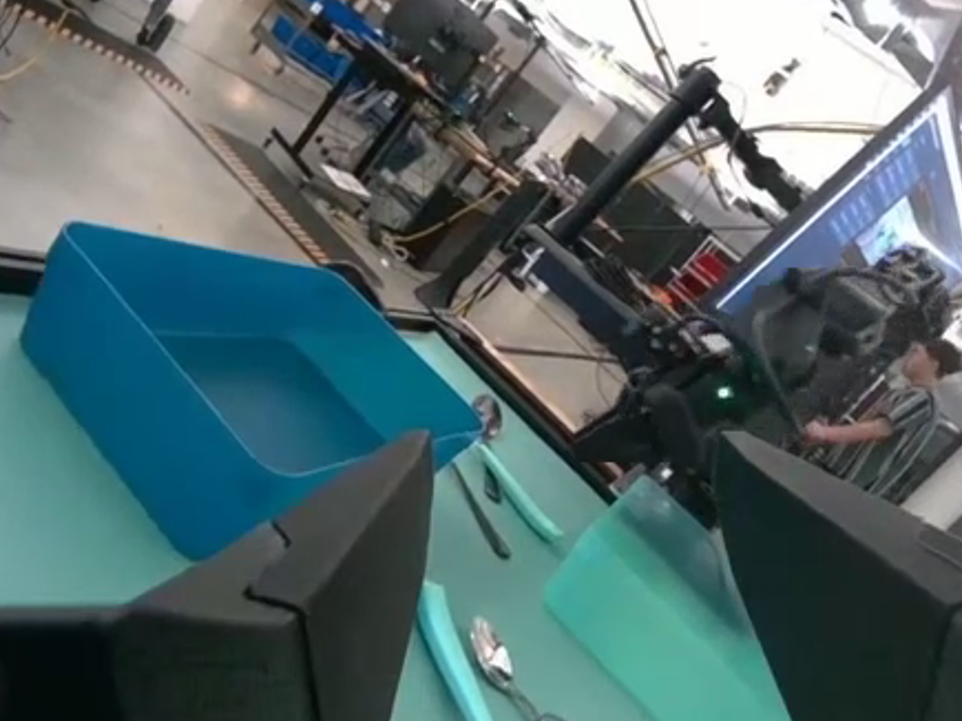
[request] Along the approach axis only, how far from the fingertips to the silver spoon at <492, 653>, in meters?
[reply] 0.232
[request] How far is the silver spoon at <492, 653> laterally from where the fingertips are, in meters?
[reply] left 0.022
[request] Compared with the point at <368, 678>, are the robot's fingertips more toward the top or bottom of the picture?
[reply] top
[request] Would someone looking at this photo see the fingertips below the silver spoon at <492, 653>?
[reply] no
